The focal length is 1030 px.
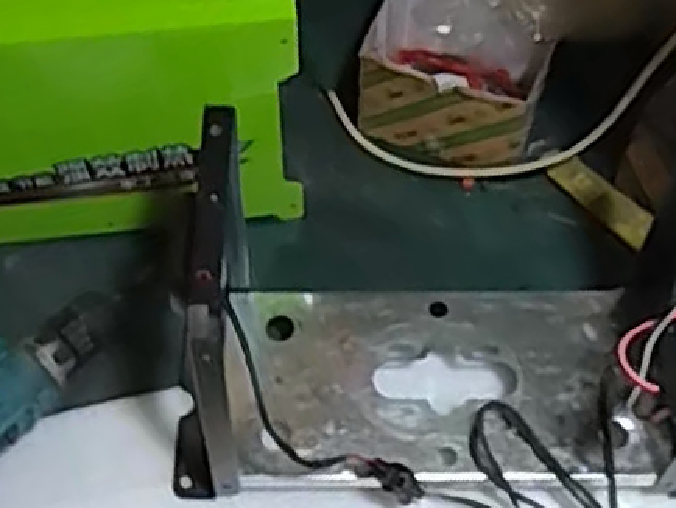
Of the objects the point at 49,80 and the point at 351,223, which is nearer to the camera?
the point at 49,80

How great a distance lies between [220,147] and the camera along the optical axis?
1.774ft

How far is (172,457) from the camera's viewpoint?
2.324 feet

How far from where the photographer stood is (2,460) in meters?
0.706

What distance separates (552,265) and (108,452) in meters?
0.365

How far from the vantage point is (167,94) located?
2.177 feet

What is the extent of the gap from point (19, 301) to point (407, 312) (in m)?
0.304

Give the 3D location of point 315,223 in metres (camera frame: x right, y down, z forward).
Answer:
(-0.018, -0.024, 0.814)

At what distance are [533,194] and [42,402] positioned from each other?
40.6 centimetres

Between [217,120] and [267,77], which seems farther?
[267,77]

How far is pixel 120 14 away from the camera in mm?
608

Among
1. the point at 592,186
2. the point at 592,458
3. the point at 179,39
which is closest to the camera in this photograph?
the point at 179,39

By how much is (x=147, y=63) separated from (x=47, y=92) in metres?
0.068

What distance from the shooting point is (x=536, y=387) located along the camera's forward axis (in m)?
0.692

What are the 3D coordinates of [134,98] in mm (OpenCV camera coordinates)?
(-132, -100, 660)

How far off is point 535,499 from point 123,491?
0.274 m

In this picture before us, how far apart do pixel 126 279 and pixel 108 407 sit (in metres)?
0.103

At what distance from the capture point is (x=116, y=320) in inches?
29.46

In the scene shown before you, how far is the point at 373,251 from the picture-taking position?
81.8 cm

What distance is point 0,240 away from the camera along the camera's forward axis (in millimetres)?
783

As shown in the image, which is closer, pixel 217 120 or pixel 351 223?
pixel 217 120

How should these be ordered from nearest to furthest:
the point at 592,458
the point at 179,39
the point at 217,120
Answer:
1. the point at 217,120
2. the point at 179,39
3. the point at 592,458

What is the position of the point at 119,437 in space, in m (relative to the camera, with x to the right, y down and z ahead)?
(-0.151, 0.126, 0.717)
